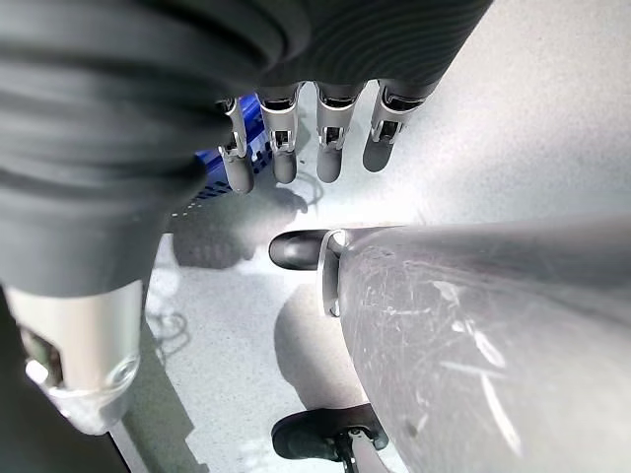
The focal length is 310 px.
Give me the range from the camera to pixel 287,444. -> 53 cm
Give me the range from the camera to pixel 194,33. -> 4 cm
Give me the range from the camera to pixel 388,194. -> 54 cm
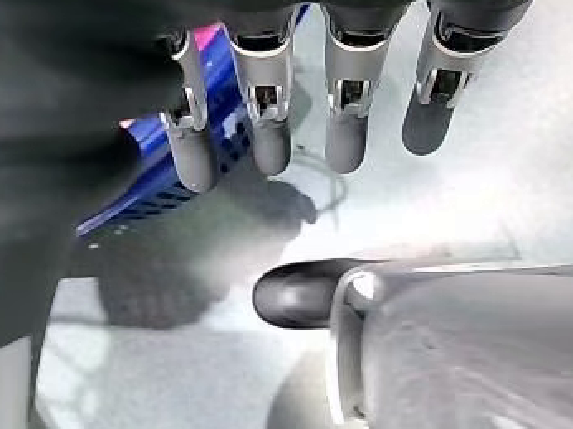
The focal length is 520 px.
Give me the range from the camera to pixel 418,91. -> 16 cm
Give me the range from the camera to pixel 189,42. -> 11 cm
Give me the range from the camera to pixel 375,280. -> 23 cm
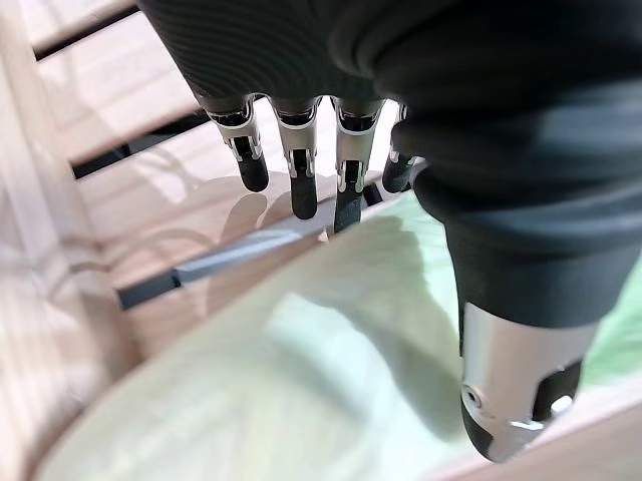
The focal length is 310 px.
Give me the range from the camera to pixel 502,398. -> 7 cm
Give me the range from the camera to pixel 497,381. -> 7 cm
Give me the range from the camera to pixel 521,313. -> 6 cm
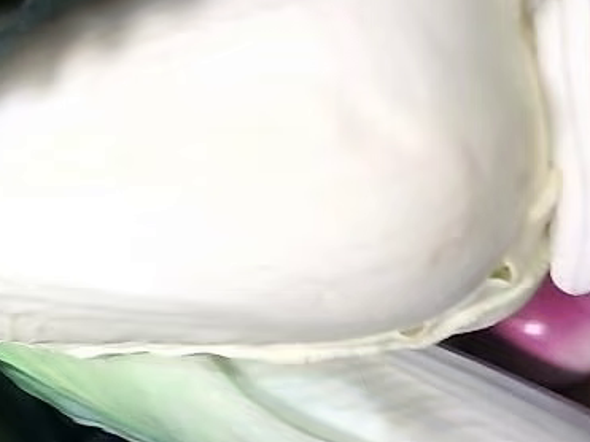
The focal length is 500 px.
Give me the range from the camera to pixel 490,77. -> 8 cm
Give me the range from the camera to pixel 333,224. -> 8 cm
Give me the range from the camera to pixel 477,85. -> 8 cm
